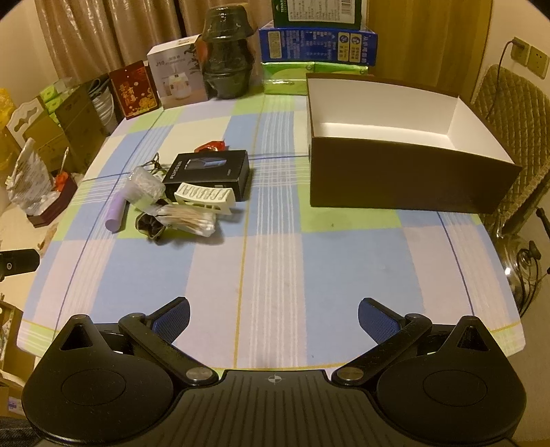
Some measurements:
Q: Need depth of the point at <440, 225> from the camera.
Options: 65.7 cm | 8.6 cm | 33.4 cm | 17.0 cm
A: 33.4 cm
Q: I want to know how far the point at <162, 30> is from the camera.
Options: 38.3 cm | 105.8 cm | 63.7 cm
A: 105.8 cm
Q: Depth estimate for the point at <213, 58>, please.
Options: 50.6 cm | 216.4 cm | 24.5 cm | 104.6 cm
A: 50.6 cm
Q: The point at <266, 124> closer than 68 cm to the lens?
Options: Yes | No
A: Yes
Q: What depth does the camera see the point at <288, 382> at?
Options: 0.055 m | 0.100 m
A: 0.055 m
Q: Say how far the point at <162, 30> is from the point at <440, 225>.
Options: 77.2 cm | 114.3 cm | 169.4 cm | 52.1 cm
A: 169.4 cm
